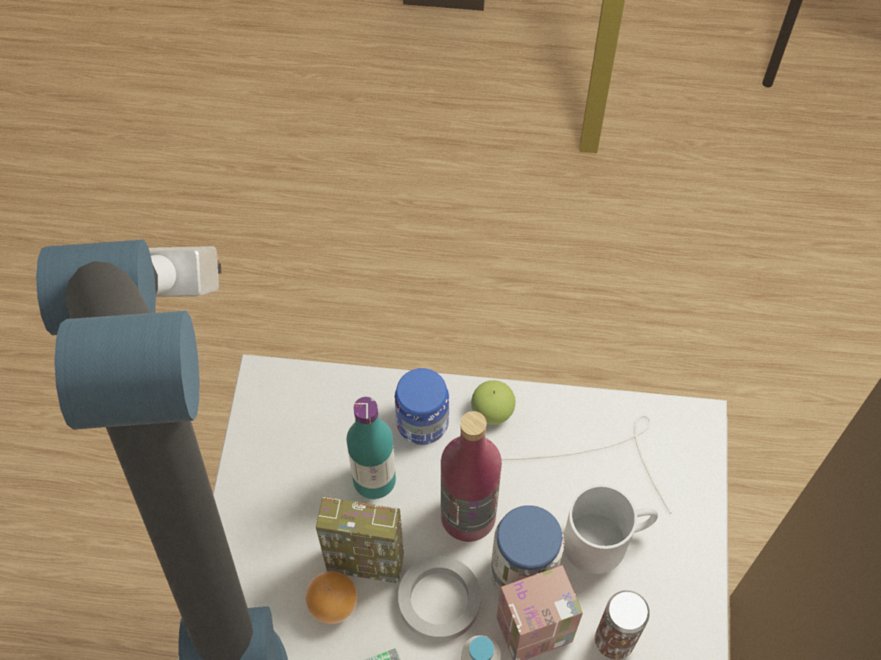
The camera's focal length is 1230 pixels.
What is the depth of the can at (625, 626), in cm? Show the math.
Real size ~ 5.1 cm
Opposite edges: (602, 615), (641, 634)
Apparent size = sqrt((641 - 602)**2 + (634 - 615)**2) = 43 px
Distance = focal length * real size / apparent size = 1230 * 5.1 / 43 = 145.9 cm
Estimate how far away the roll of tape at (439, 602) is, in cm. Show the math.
Real size ~ 11.1 cm
Opposite edges: (439, 556), (439, 641)
Apparent size = 641 - 556 = 85 px
Distance = focal length * real size / apparent size = 1230 * 11.1 / 85 = 160.6 cm
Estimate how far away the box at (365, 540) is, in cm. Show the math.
Real size ~ 11.0 cm
Opposite edges: (317, 533), (402, 546)
Apparent size = sqrt((402 - 317)**2 + (546 - 533)**2) = 86 px
Distance = focal length * real size / apparent size = 1230 * 11.0 / 86 = 157.3 cm
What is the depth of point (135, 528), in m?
2.639
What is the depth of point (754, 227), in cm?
301.2
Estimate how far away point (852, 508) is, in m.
1.760
